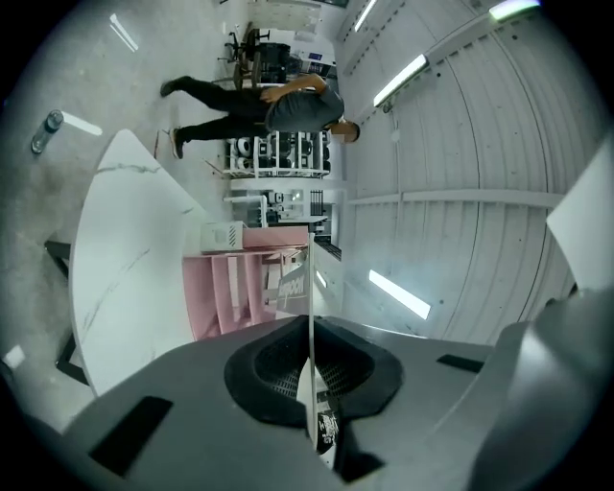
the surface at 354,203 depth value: 318 cm
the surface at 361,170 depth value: 305 cm
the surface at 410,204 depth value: 191 cm
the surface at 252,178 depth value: 277 cm
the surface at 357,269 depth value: 355 cm
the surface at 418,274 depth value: 181 cm
